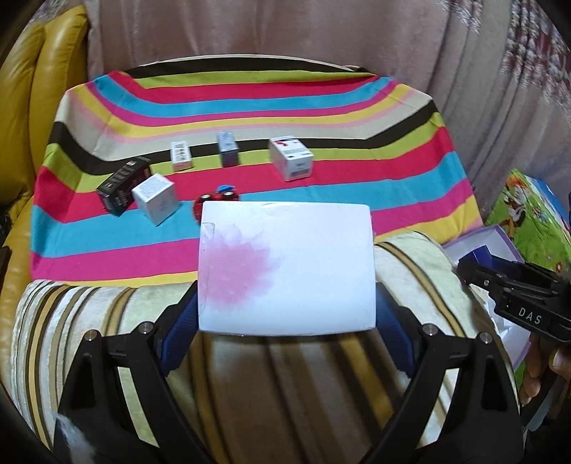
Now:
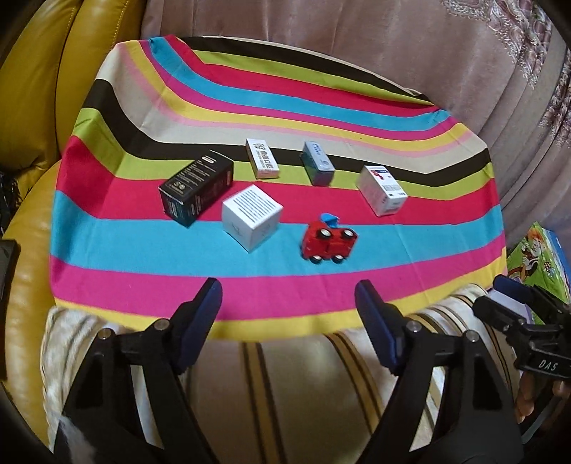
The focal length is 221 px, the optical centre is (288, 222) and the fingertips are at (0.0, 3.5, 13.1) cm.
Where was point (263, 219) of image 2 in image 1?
[154, 195]
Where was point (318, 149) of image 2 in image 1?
[226, 135]
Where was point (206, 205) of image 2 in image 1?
[129, 197]
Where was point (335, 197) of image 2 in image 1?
[243, 173]
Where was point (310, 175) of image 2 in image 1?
[221, 159]
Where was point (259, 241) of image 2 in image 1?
[165, 216]
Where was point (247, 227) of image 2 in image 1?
[144, 203]
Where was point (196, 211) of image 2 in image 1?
[122, 202]
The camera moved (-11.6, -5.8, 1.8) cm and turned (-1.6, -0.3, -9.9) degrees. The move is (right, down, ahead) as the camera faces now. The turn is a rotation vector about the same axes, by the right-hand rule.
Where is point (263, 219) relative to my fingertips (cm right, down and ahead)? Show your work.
Same point in image 1: (154, 195)
Lens distortion: too large to triangulate
Estimated depth ~ 19.2 cm
Right of the camera = (x - centre x) * depth / focal length = (263 - 288) * 19.2 / 221 = -2.2 cm
Down from the camera = (y - centre y) * depth / focal length = (219 - 222) * 19.2 / 221 = -0.3 cm
Offset = (right, down, depth) - fingertips = (-2.2, -0.3, 19.2) - (0.0, 3.5, 13.1) = (-2.2, -3.8, 6.1) cm
Would closing now pinch that exact spot? no
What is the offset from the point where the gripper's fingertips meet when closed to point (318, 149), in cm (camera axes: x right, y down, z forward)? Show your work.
Same point in image 1: (226, 135)
Lens distortion: too large to triangulate
Estimated depth ~ 30.6 cm
Right of the camera ~ 4.3 cm
Down from the camera ~ -10.6 cm
Offset = (right, down, depth) - fingertips = (4.3, -10.6, 30.6) - (0.0, 3.5, 13.1) = (4.3, -14.1, 17.5) cm
Would closing now pinch that exact spot? no
